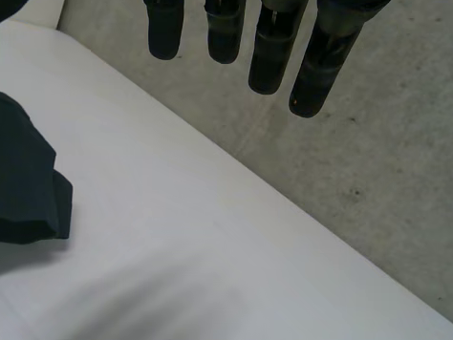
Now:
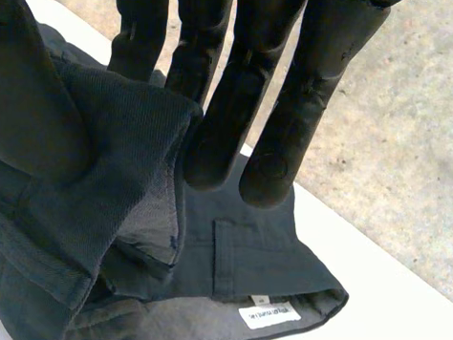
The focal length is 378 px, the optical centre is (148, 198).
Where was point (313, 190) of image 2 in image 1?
[325, 220]
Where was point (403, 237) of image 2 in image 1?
[425, 273]
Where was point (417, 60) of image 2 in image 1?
[431, 86]
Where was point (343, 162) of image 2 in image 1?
[357, 193]
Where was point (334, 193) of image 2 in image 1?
[349, 225]
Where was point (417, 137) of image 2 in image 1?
[435, 167]
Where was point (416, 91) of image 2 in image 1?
[432, 118]
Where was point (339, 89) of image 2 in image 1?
[349, 116]
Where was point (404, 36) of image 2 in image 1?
[416, 62]
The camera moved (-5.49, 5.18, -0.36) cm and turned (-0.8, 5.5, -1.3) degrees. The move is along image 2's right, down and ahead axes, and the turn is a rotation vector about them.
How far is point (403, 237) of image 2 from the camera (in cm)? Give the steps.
In image 1: (425, 273)
Lens distortion: small
Without the rotation = (425, 273) rotated by (0.8, -5.5, 1.3) degrees = (371, 269)
Disparity in x = 371 - 403 = -32 px
Pixels from centre = 371 - 148 = 223 px
Depth = (focal length × move right - pixels from centre × move ahead) / disparity = (378 × (-5.49) - 223 × (-0.36)) / (-32) = (-2075.22 - (-80.28)) / (-32) = -1994.94 / (-32) = 62.3 cm
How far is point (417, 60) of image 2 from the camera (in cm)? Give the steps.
In image 1: (431, 86)
Lens distortion: small
Without the rotation = (431, 86) rotated by (0.8, -5.5, 1.3) degrees = (381, 93)
Disparity in x = 381 - 417 = -36 px
Pixels from centre = 381 - 148 = 233 px
Depth = (focal length × move right - pixels from centre × move ahead) / disparity = (378 × (-5.49) - 233 × (-0.36)) / (-36) = (-2075.22 - (-83.88)) / (-36) = -1991.34 / (-36) = 55.3 cm
